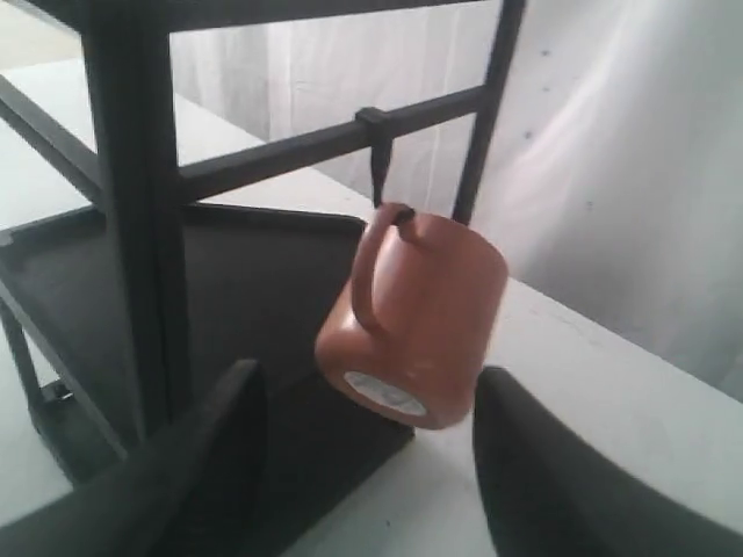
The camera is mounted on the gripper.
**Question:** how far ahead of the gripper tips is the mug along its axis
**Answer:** about 0.146 m

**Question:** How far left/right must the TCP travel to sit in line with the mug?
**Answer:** right: 0.017 m

